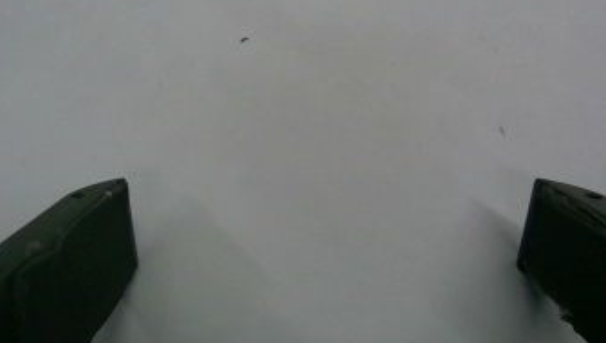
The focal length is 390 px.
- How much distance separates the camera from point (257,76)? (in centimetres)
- 12 centimetres
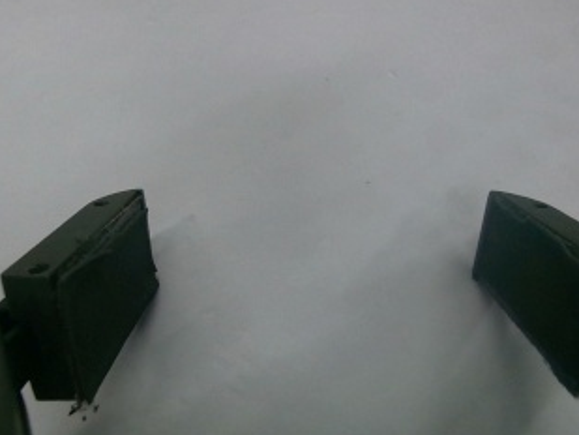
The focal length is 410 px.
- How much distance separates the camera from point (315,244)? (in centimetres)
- 10 centimetres
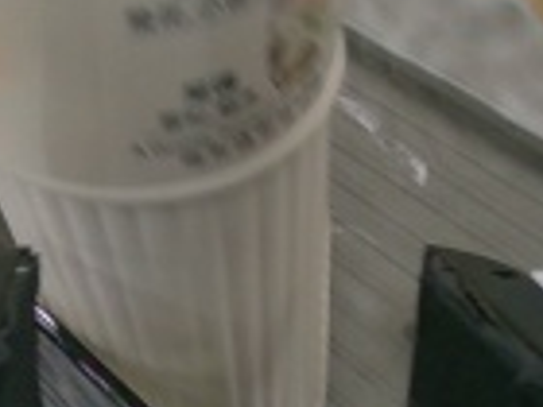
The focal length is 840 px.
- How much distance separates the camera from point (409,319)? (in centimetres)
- 22 centimetres
